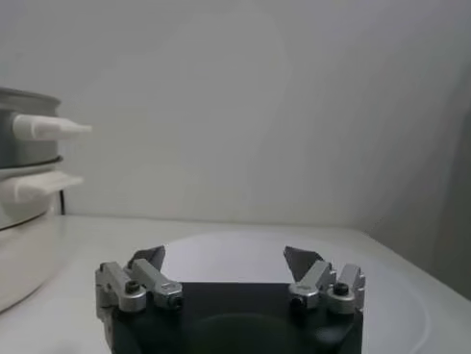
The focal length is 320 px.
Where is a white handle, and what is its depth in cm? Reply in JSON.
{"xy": [25, 189], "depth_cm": 29.1}
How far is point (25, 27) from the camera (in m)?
0.616
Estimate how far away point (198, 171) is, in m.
0.654
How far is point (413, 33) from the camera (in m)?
0.611
